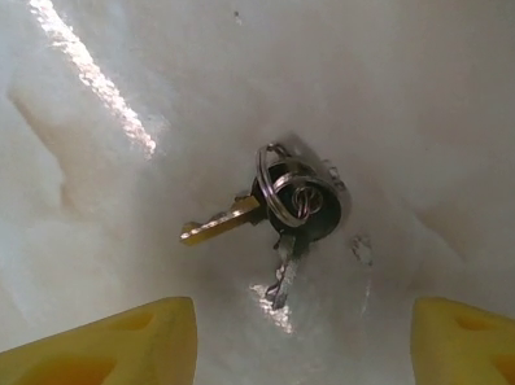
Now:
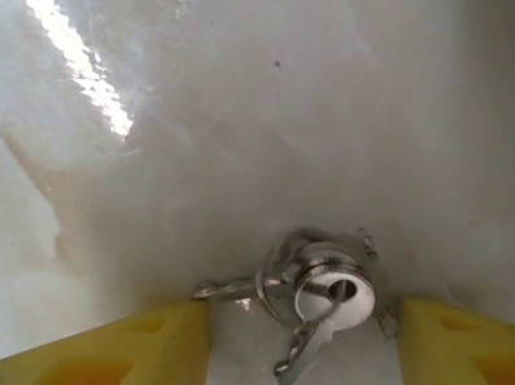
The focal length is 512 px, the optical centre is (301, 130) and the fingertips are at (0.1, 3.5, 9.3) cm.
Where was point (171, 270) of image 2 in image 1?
[163, 211]
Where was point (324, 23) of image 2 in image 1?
out of view
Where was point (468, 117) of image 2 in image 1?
[409, 49]
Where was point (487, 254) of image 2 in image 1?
[444, 179]
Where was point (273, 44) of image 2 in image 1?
out of view
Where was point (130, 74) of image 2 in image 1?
[114, 34]
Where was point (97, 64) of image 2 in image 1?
[86, 27]
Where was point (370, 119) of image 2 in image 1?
[322, 58]
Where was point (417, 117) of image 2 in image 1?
[363, 52]
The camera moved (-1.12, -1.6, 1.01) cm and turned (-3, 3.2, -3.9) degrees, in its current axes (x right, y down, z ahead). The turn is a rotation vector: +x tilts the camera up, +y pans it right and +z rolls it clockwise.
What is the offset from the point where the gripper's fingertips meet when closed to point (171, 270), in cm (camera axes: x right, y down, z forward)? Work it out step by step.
Same point in image 1: (163, 211)
Lens distortion: small
With the camera's turn undone = (163, 211) rotated by (3, -3.2, 3.9) degrees = (128, 174)
Shift in y = 174 - 270 = -96 px
Pixels from centre = 174 - 130 = 44 px
Depth = (focal length * move down - pixels from centre * move ahead) / shift = (512 * (-1.6) - 44 * 1.01) / (-96) = (-819.2 - 44.44) / (-96) = -863.64 / (-96) = 9.0 cm
Right of the camera = (x - centre x) * depth / focal length = (171 - 301) * 9.0 / 512 = -2.3 cm
Down from the camera = (y - centre y) * depth / focal length = (270 - 130) * 9.0 / 512 = 2.5 cm
From the fingertips = (right, down, depth) - fingertips = (-2.3, 2.5, 9.0) - (0.1, 3.5, 9.3) = (-2.4, -1.0, -0.3) cm
Between the fingers? maybe
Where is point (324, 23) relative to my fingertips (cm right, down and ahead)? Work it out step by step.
Same point in image 1: out of view, so can't triangulate
Depth by eye: about 7.7 cm
Right of the camera = (x - centre x) * depth / focal length = (324 - 301) * 7.7 / 512 = 0.3 cm
Down from the camera = (y - centre y) * depth / focal length = (23 - 130) * 7.7 / 512 = -1.6 cm
From the fingertips = (right, down, depth) - fingertips = (0.3, -1.6, 7.7) - (0.1, 3.5, 9.3) = (0.2, -5.1, -1.6) cm
Between the fingers? no
